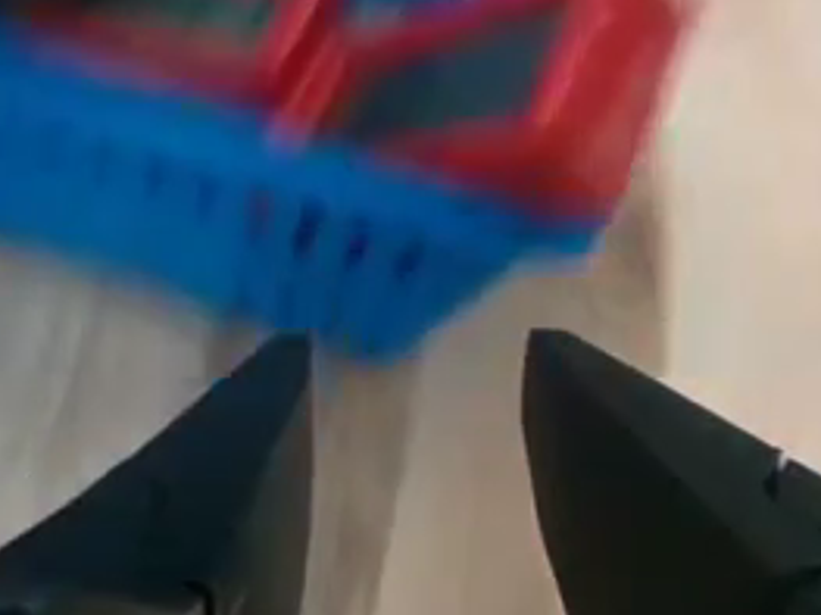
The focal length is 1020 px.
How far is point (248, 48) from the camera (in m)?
0.17
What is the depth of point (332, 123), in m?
0.15
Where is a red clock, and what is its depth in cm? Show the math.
Position in the image: (210, 20)
Endpoints: (19, 17), (331, 32)
Size in pixels = √((331 - 19)² + (32 - 17)²) = 312 px
True size ≈ 5.5 cm
Depth = focal length · true size / size in pixels = 1020 · 5.5 / 312 = 18.0 cm
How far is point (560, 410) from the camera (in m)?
0.09
